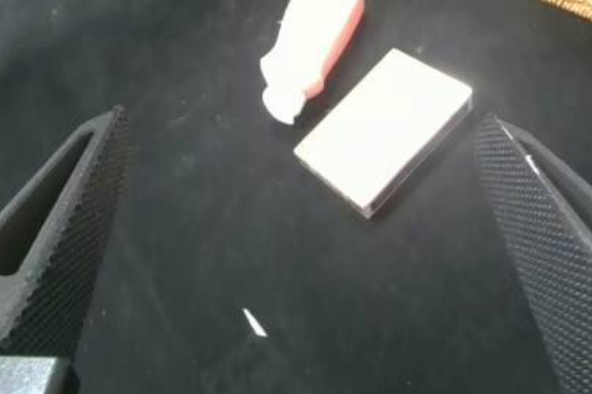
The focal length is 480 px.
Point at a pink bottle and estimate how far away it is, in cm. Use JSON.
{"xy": [311, 43], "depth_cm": 32.8}
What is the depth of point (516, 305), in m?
0.23
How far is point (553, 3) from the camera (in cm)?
30.0
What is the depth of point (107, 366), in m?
0.30
